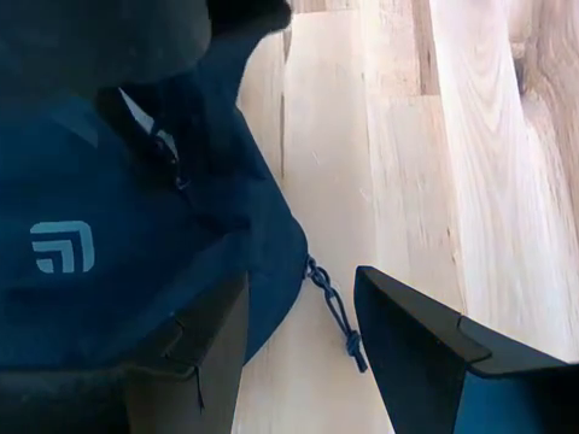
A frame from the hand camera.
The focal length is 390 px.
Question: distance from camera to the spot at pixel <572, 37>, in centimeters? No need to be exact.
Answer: About 24 cm.

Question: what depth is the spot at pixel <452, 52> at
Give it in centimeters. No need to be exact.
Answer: The camera is 24 cm from the spot at pixel <452, 52>.

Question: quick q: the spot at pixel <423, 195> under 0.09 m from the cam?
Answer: nope

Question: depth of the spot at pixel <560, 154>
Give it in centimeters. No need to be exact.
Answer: Roughly 22 cm.

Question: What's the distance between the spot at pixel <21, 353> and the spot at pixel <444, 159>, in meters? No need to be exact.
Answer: Best guess: 0.23 m.

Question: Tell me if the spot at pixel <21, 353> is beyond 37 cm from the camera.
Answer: nope

